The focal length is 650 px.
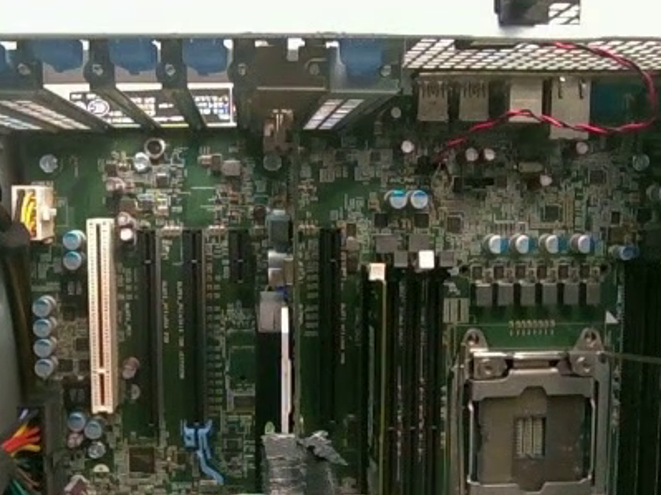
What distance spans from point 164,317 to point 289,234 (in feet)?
0.305

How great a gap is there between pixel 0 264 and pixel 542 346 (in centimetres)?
25.0

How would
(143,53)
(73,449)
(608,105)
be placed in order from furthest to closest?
1. (608,105)
2. (73,449)
3. (143,53)

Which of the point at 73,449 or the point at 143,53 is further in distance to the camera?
the point at 73,449

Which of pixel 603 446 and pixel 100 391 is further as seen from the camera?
pixel 603 446

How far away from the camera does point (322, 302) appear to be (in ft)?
0.984

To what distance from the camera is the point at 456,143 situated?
273mm

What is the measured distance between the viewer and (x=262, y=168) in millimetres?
294

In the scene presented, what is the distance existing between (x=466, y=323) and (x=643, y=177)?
4.21 inches

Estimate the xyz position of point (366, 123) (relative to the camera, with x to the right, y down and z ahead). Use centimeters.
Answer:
(1.6, -5.6, 29.8)

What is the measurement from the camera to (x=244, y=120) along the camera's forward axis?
261mm

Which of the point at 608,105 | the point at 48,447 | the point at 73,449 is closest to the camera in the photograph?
the point at 48,447

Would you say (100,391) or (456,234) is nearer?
(100,391)

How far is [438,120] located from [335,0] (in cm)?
14.9

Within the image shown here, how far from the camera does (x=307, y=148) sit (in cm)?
29.6

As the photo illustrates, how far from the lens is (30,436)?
26.1 cm

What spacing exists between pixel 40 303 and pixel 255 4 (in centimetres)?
19.2

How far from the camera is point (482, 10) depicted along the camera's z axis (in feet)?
0.492

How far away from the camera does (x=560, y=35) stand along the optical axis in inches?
6.05

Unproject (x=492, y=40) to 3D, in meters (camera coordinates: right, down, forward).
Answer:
(0.037, -0.048, 0.156)

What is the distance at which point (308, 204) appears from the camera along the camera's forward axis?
0.298 meters

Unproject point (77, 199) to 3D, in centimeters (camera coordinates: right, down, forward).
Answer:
(-11.4, -2.2, 28.4)

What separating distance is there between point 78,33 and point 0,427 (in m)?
0.196
